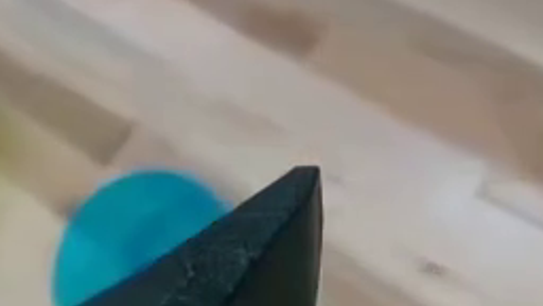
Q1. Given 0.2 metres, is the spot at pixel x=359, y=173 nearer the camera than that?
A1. No.

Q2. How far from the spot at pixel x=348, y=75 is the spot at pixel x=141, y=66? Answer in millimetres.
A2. Around 159 millimetres.

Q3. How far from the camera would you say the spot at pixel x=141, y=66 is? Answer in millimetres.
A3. About 532 millimetres.

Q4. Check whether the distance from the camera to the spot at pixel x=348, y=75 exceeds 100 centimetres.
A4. No.

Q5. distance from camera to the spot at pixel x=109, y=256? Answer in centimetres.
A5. I'd estimate 48.8 centimetres.

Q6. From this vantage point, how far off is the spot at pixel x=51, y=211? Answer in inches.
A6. 20.6 inches or so.

